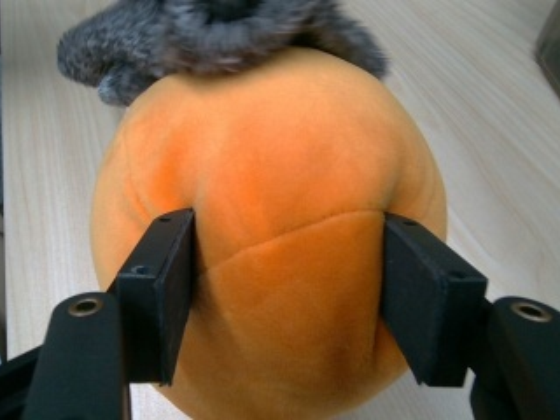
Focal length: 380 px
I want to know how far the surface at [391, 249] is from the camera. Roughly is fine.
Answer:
It's roughly 9 centimeters from the lens.
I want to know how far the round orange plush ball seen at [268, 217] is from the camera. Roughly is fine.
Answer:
I'd estimate 8 centimeters.
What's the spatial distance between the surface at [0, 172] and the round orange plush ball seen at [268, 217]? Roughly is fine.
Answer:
Somewhere around 126 centimeters.
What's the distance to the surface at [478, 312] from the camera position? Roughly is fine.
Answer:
It's roughly 7 centimeters from the lens.
